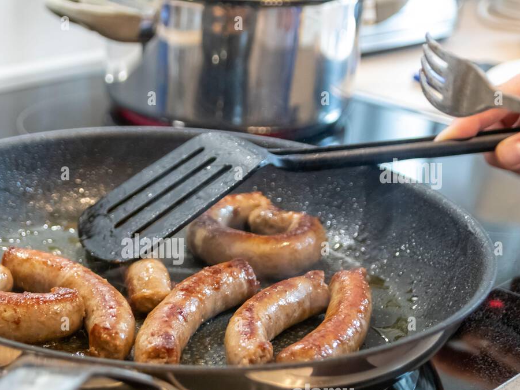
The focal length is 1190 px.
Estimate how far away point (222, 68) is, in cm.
68.4
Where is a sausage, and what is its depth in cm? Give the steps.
Position in the image: (264, 240)
Opposite edges: (189, 226), (322, 245)
Apparent size = sqrt((322 - 189)**2 + (245 - 226)**2) = 134 px
True size ~ 6.5 cm
Depth = focal length * true size / apparent size = 1190 * 6.5 / 134 = 57.7 cm
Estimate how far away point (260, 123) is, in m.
0.701
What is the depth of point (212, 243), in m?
0.582
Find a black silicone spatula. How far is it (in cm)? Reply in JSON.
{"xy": [220, 176], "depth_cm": 56.4}
